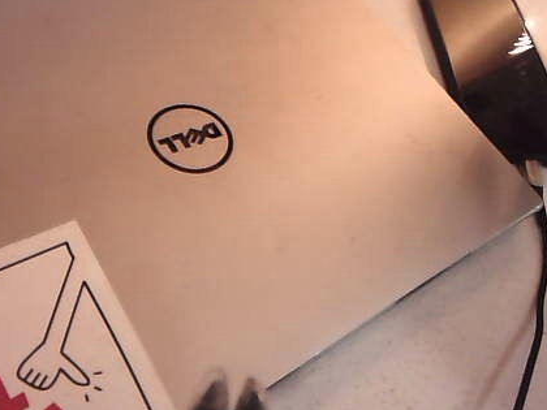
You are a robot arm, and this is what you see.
Q1. Report the depth difference of pixel x=541, y=99 with respect to pixel x=231, y=301.
[A] 15.1 cm
[B] 8.7 cm
[C] 2.8 cm
[D] 4.9 cm
A1. A

Q2. Find the distance between pixel x=162, y=206 and the camera.
[A] 6.5 cm
[B] 25.4 cm
[C] 12.9 cm
A2. B

Q3. Estimate the distance from the camera to pixel x=205, y=232.
[A] 7.3 cm
[B] 25.3 cm
[C] 13.6 cm
A3. B

Q4. Pixel x=261, y=43 closer than 77 cm to the lens?
[A] Yes
[B] No
A4. A

Q5. Distance of pixel x=167, y=11 from the lens?
[A] 57.2 cm
[B] 17.4 cm
[C] 31.6 cm
A5. C

Q6. Need depth of pixel x=457, y=250 from the camera.
[A] 54.2 cm
[B] 28.8 cm
[C] 101.8 cm
[D] 15.3 cm
A6. B

